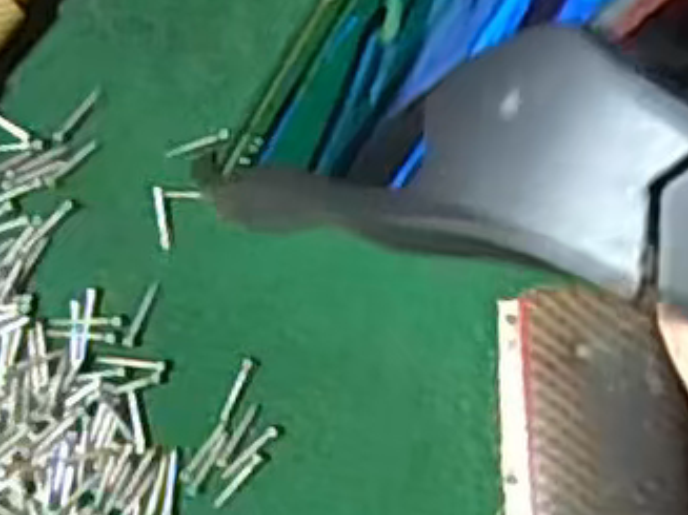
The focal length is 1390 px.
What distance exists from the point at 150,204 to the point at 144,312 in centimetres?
2.0

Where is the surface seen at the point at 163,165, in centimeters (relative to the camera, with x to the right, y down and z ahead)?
(-3.3, -1.7, 25.3)

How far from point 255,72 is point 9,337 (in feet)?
0.218

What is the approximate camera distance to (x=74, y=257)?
0.820 ft

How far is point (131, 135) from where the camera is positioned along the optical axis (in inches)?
10.00

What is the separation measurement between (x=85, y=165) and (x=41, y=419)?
4.6 centimetres

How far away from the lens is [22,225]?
25.0cm

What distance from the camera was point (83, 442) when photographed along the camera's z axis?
0.805ft

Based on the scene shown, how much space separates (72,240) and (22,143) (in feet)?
0.067

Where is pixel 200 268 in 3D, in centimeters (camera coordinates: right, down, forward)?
(-2.6, 0.2, 25.3)

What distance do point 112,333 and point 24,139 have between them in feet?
0.129

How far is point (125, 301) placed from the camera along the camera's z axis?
9.84 inches

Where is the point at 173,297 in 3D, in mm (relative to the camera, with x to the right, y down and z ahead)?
(-31, 7, 251)

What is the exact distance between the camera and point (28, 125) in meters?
0.252

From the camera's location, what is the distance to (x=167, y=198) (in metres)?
0.252

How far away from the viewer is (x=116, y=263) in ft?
0.822

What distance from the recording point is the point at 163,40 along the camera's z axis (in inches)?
10.14

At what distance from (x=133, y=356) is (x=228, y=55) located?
5.9 centimetres
